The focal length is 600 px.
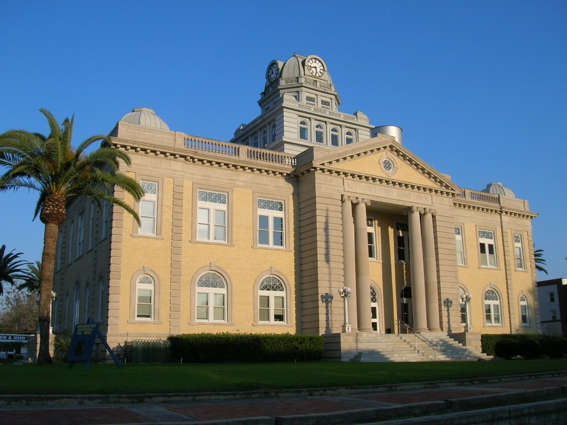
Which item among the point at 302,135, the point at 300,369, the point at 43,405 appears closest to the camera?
the point at 43,405

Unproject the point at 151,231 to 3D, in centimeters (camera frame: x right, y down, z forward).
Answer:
(-713, 104, 3234)

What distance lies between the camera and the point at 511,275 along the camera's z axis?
48500 millimetres

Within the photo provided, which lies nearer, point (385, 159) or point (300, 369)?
point (300, 369)

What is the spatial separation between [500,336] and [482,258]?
847cm

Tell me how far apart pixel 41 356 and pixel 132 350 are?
4.75 metres

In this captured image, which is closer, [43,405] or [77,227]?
[43,405]

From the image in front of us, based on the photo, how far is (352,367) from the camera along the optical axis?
79.6 feet

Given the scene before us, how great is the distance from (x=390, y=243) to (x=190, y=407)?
31378 millimetres

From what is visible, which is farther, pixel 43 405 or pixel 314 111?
pixel 314 111

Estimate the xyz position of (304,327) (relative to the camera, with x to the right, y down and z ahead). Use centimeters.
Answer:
(127, 690, 3566)

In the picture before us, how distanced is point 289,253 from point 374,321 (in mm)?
8320

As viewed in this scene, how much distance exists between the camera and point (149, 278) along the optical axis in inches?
1244

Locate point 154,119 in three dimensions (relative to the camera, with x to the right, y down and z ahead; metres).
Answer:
(-7.88, -5.71, 36.53)

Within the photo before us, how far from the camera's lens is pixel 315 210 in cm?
3584

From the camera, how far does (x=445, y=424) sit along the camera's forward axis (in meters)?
9.26

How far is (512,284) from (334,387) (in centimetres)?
3759

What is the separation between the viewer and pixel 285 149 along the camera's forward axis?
54.3 m

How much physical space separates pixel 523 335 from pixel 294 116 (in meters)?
28.4

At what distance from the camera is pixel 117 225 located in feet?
102

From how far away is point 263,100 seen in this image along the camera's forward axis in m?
64.0

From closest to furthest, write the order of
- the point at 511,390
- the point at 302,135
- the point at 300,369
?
1. the point at 511,390
2. the point at 300,369
3. the point at 302,135

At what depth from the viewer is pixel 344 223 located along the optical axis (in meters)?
36.6
